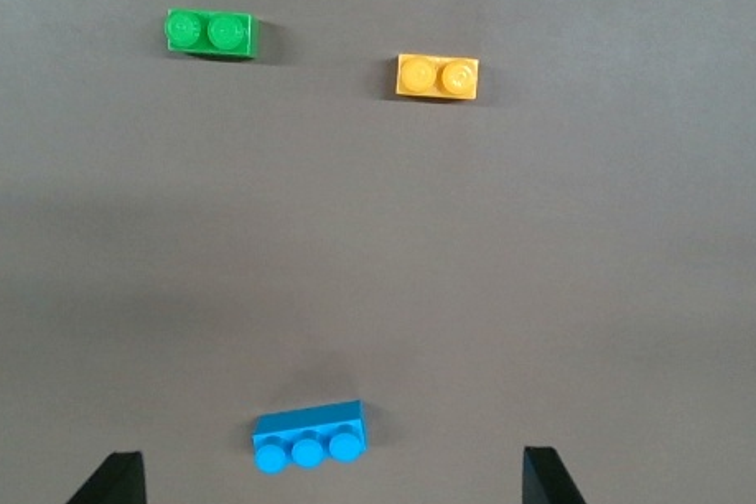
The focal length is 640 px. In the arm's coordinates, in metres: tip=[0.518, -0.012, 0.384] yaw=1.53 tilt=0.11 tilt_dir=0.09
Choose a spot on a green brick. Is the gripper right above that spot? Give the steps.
Green brick: pixel (228, 35)
Where the gripper would land: (358, 204)
Error right in the picture ≈ -0.094 m
Error up in the picture ≈ 0.138 m
Picture right, in the arm's axes = (cos(yaw), sin(yaw)) = (cos(1.53), sin(1.53)) = (0.041, 0.999)
Picture up, in the arm's axes = (-sin(yaw), cos(yaw)) = (-0.999, 0.041)
Move = error right × picture right + error up × picture up = -0.094 × (0.041, 0.999) + 0.138 × (-0.999, 0.041) = (-0.142, -0.088) m
Target = tip + move = (0.518, -0.012) + (-0.142, -0.088) = (0.376, -0.100) m
Distance to move = √((-0.142)² + (-0.088)²) = 0.167 m
Lined up (within 0.02 m)? 0.167 ≥ 0.02, so no
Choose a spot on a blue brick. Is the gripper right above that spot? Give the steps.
Blue brick: pixel (303, 435)
Where the gripper would land: (358, 204)
Error right in the picture ≈ -0.052 m
Error up in the picture ≈ -0.195 m
Picture right, in the arm's axes = (cos(yaw), sin(yaw)) = (cos(1.53), sin(1.53)) = (0.041, 0.999)
Picture up, in the arm's axes = (-sin(yaw), cos(yaw)) = (-0.999, 0.041)
Move = error right × picture right + error up × picture up = -0.052 × (0.041, 0.999) + (-0.195) × (-0.999, 0.041) = (0.193, -0.060) m
Target = tip + move = (0.518, -0.012) + (0.193, -0.060) = (0.711, -0.072) m
Distance to move = √(0.193² + (-0.060)²) = 0.202 m
Lined up (within 0.02 m)? 0.202 ≥ 0.02, so no
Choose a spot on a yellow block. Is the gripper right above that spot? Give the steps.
Yellow block: pixel (425, 76)
Where the gripper would land: (358, 204)
Error right in the picture ≈ 0.055 m
Error up in the picture ≈ 0.105 m
Picture right, in the arm's axes = (cos(yaw), sin(yaw)) = (cos(1.53), sin(1.53)) = (0.041, 0.999)
Picture up, in the arm's axes = (-sin(yaw), cos(yaw)) = (-0.999, 0.041)
Move = error right × picture right + error up × picture up = 0.055 × (0.041, 0.999) + 0.105 × (-0.999, 0.041) = (-0.103, 0.059) m
Target = tip + move = (0.518, -0.012) + (-0.103, 0.059) = (0.415, 0.047) m
Distance to move = √((-0.103)² + 0.059²) = 0.119 m
Lined up (within 0.02 m)? 0.119 ≥ 0.02, so no
